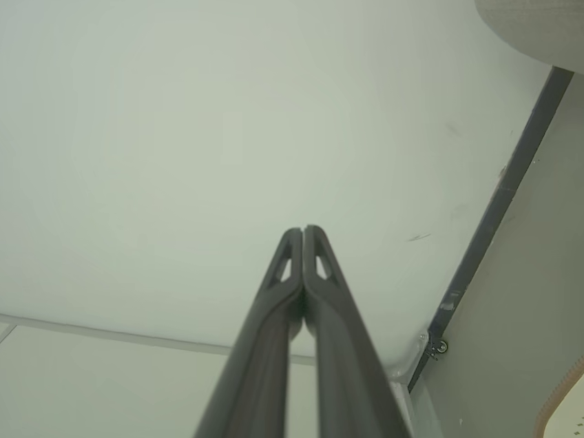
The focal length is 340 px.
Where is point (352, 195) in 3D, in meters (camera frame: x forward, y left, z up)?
(0.841, -0.144, 0.055)

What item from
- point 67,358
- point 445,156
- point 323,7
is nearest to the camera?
point 323,7

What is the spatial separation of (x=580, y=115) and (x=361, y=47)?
1.463 ft

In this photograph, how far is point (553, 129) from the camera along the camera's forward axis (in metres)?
0.742

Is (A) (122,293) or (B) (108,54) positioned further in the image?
(A) (122,293)

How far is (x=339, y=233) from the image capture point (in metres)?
0.889

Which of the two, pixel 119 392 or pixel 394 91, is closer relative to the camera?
pixel 394 91

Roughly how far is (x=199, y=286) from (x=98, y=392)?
38.7 centimetres

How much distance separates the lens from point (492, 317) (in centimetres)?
83.1

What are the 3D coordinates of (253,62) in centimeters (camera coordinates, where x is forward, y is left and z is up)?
(70.1, 7.6, 30.4)

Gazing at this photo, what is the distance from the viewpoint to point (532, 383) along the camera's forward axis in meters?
0.672

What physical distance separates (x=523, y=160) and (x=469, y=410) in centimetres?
63.3

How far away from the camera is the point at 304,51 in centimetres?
69.3

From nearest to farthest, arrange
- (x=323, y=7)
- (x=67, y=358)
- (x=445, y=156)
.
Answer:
(x=323, y=7)
(x=445, y=156)
(x=67, y=358)

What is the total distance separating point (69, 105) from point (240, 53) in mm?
381

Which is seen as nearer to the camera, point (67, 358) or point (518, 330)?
point (518, 330)

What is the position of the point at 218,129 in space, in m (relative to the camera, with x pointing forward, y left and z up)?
(0.764, 0.160, 0.192)

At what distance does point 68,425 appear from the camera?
770mm

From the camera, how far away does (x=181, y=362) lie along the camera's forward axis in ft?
3.306

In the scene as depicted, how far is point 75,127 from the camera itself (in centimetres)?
75.7

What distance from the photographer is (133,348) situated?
1009mm

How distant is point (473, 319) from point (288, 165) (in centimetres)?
64.0

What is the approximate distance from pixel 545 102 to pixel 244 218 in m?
0.703
